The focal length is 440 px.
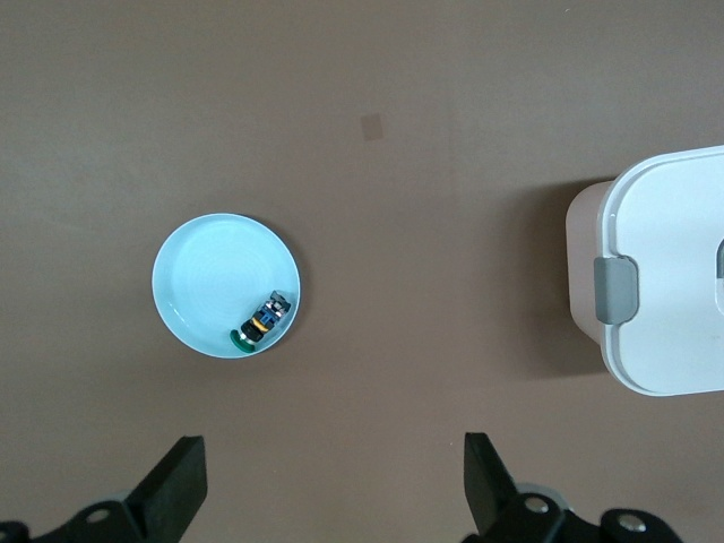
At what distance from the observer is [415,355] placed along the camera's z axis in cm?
58.2

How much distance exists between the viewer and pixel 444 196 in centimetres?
54.6

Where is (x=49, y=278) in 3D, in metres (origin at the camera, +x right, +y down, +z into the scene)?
(-0.411, 0.003, 0.564)

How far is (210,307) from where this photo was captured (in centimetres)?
56.8

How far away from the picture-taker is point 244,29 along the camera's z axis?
1.684ft

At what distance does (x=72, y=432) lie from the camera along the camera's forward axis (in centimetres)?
60.0

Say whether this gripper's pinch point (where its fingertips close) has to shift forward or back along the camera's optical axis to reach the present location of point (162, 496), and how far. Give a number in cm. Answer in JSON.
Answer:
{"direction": "back", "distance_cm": 4.6}

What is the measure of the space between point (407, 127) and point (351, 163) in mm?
81

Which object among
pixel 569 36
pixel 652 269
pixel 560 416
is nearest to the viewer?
pixel 652 269

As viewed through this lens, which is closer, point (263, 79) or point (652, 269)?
point (652, 269)

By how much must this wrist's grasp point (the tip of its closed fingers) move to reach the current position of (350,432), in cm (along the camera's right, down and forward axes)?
(-1.1, 15.2, 43.7)

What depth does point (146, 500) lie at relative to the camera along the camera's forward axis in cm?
11.4

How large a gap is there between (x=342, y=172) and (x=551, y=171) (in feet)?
0.850

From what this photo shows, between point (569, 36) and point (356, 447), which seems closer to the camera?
point (569, 36)

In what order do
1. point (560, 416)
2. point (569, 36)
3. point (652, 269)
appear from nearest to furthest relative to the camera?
point (652, 269) < point (569, 36) < point (560, 416)

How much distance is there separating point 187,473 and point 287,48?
0.507m

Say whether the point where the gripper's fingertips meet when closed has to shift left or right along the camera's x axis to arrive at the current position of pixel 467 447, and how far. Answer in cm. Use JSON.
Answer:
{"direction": "right", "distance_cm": 4.4}

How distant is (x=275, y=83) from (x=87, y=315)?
38.5 cm

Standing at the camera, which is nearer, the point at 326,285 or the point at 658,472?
the point at 326,285

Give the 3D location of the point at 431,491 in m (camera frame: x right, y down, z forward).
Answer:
(0.093, 0.304, 0.616)

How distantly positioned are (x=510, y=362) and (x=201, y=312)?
0.412 m

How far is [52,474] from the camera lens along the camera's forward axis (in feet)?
2.004

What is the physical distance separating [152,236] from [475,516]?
535mm

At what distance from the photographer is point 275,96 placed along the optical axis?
0.526 m

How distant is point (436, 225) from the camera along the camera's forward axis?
21.75 inches

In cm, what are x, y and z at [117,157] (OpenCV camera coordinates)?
(-30.7, -14.7, 53.8)

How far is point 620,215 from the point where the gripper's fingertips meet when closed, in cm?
35.3
